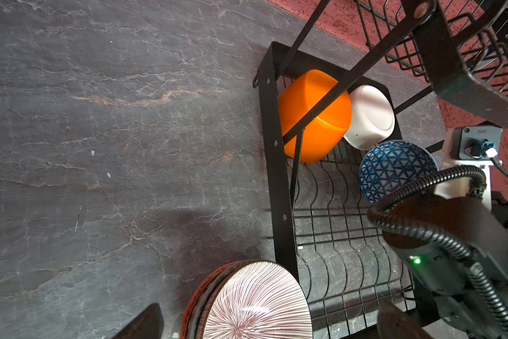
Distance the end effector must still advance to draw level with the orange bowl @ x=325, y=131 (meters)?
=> 0.230 m.
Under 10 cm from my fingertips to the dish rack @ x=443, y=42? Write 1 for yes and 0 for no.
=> 0
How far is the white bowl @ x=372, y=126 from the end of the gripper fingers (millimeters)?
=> 362 mm.
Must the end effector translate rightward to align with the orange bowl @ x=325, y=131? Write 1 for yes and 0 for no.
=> 1
